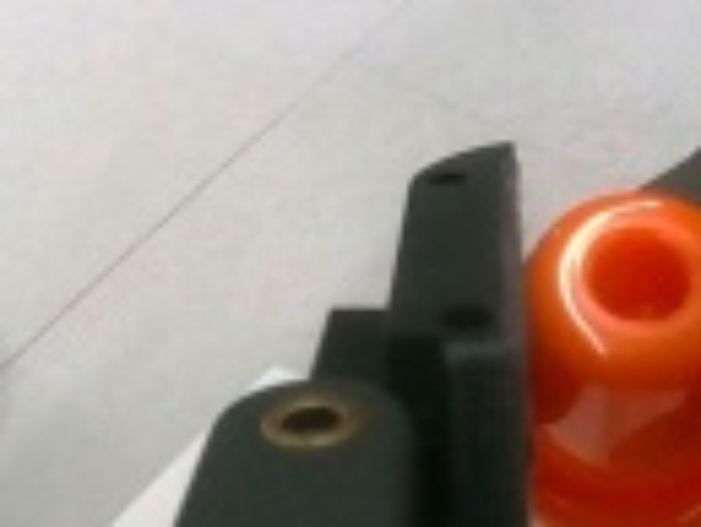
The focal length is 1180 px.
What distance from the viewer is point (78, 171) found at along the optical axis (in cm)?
23.5

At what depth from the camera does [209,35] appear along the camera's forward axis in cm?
27.1

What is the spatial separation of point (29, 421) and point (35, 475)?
0.41 inches

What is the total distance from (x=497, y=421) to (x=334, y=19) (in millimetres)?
217

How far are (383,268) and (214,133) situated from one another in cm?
4.8

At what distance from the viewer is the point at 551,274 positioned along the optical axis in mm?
95

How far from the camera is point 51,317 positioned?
207mm

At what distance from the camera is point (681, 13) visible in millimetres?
310

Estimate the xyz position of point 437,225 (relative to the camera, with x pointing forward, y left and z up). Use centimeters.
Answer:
(9.0, -0.7, 0.3)

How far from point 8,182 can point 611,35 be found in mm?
150

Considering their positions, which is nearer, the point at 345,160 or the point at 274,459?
the point at 274,459

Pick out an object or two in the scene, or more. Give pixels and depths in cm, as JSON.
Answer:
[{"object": "orange stamp", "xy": [633, 383], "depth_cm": 9.2}]

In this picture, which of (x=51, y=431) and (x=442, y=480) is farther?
(x=51, y=431)

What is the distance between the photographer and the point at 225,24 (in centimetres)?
27.5

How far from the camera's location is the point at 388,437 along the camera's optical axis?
0.07 m

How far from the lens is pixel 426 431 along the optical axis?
0.254 ft

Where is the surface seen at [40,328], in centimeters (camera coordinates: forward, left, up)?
(20.5, 5.0, -1.1)

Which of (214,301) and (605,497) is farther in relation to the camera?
(214,301)
